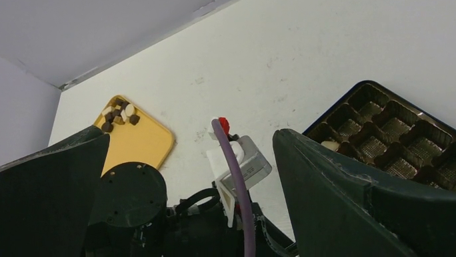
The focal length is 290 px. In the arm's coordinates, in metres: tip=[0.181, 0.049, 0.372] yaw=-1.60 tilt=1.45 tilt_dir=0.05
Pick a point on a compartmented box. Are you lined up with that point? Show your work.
Compartmented box: at (374, 126)
Spot straight below the gripper: (331, 224)
Error right in the picture ≈ 0.094 m
Error up in the picture ≈ 0.118 m
Picture right, in the arm's axes = (cos(yaw), sin(yaw)) = (cos(-1.60), sin(-1.60)) = (-0.029, -1.000)
Picture up, in the arm's axes = (-sin(yaw), cos(yaw)) = (1.000, -0.029)
Move = error right × picture right + error up × picture up = 0.094 × (-0.029, -1.000) + 0.118 × (1.000, -0.029) = (0.115, -0.097) m
Goal = tip + move = (0.181, 0.049) + (0.115, -0.097) = (0.296, -0.048) m
Length of the move = √(0.115² + (-0.097)²) = 0.150 m
Lined up (within 0.02 m)? 0.150 ≥ 0.02, so no
